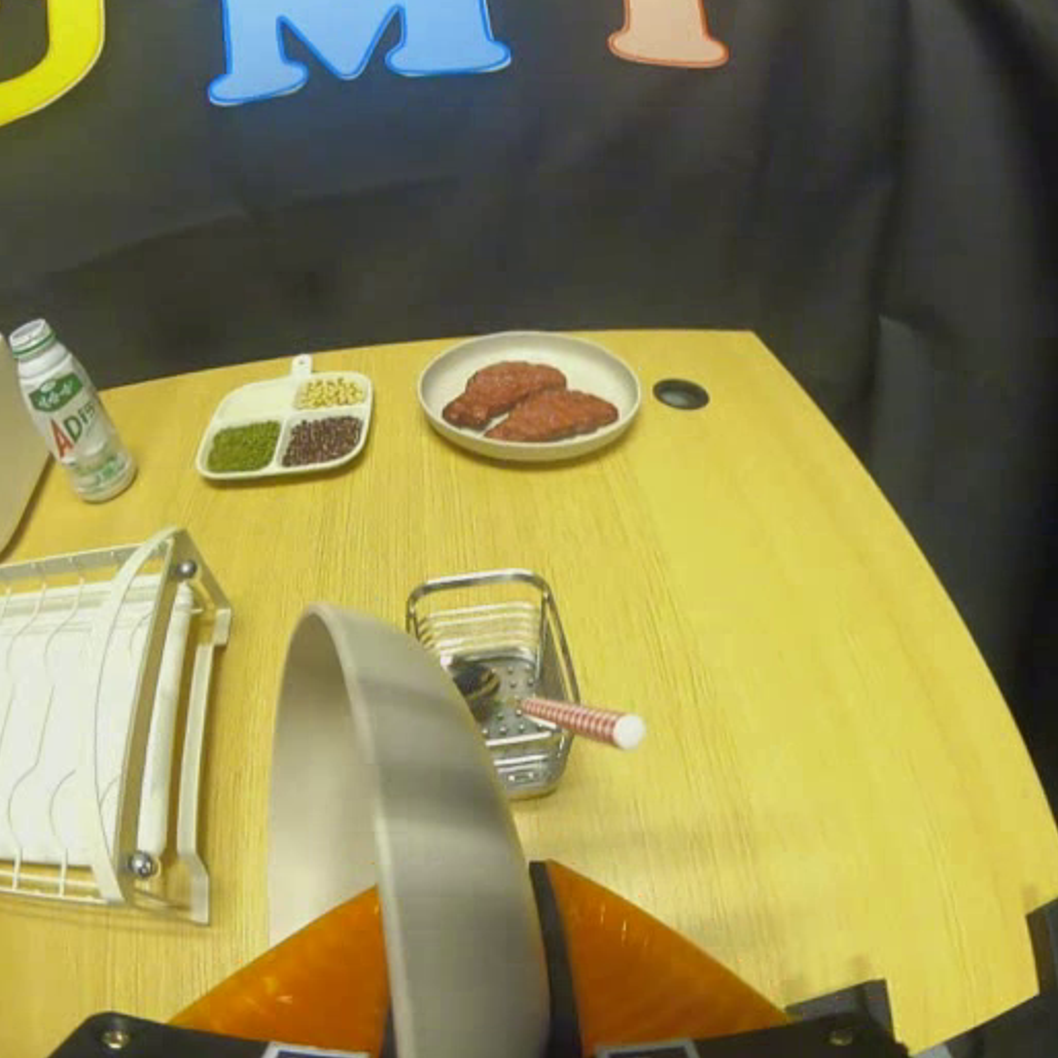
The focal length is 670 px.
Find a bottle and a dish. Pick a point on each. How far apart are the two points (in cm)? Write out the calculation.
Bottle: pixel (75, 422), depth ≈ 47.4 cm
Dish: pixel (597, 375), depth ≈ 60.7 cm
Offset across the image ≈ 46.3 cm
Depth offset = 60.7 − 47.4 = 13.3 cm
Straight-line distance = √(offset across the image² + depth offset²) = √(46.3² + 13.3²) = 48.2 cm
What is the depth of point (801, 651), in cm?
40.9
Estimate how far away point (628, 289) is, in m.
0.813
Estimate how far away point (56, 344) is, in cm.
42.9
